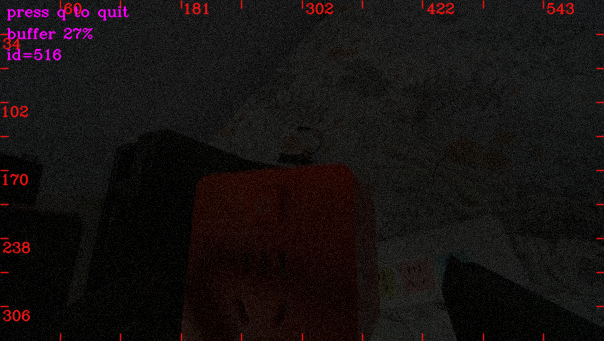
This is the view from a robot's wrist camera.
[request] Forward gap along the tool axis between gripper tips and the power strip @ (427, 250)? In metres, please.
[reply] 0.211
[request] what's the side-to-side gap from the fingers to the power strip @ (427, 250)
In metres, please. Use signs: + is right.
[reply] 0.136
